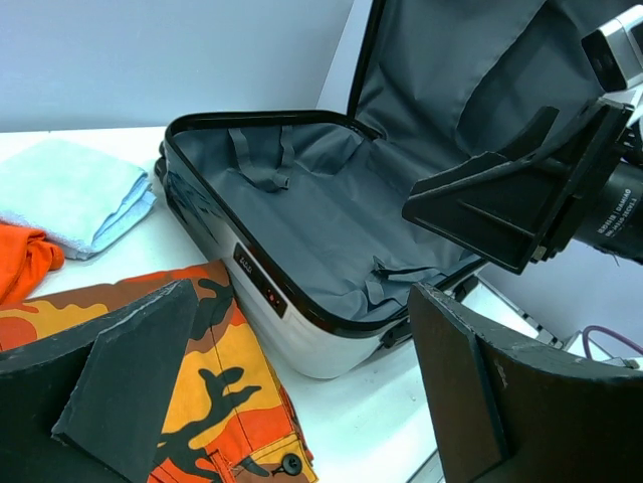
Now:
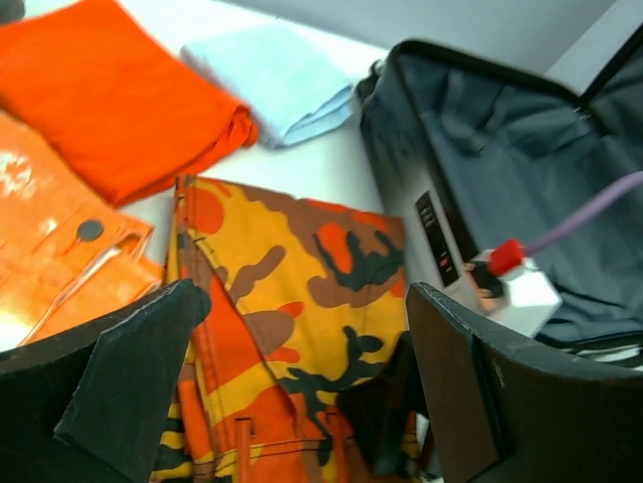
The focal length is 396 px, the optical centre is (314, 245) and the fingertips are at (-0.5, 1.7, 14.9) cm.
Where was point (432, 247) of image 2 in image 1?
[258, 287]
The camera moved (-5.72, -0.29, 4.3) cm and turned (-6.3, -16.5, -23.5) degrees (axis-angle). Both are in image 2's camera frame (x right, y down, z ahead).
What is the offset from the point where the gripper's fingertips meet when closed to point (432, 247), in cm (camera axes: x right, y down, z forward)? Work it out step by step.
Match in image 1: (258, 287)
Lens distortion: small
Corrected for the turn = (258, 287) rotated by (6.3, 16.5, 23.5) degrees = (367, 242)
Disparity in x = 367 - 432 = -65 px
Pixels from centre = 367 - 314 = 53 px
Depth = (focal length * move right - pixels from centre * move ahead) / disparity = (396 * (-5.72) - 53 * 4.3) / (-65) = (-2265.12 - 227.9) / (-65) = -2493.02 / (-65) = 38.4 cm
Right of the camera = (x - centre x) * depth / focal length = (432 - 314) * 38.4 / 396 = 11.4 cm
Down from the camera = (y - centre y) * depth / focal length = (247 - 245) * 38.4 / 396 = 0.2 cm
Offset = (right, down, depth) - fingertips = (11.4, 0.2, 38.4) - (-0.5, 1.7, 14.9) = (11.9, -1.5, 23.5) cm
Would the fingertips close on that exact spot? no
